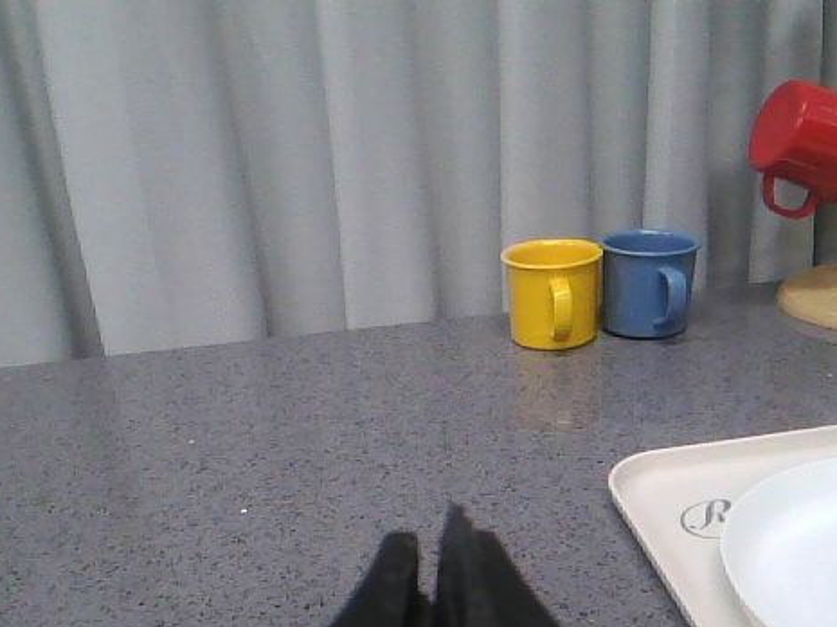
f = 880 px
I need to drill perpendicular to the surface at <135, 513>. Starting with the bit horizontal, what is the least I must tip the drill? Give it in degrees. 90 deg.
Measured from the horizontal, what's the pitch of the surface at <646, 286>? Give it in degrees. 84 deg.
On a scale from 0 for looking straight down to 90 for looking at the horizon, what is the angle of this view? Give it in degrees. 72 deg.
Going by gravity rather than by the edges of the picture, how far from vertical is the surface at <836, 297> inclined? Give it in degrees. 88 deg.
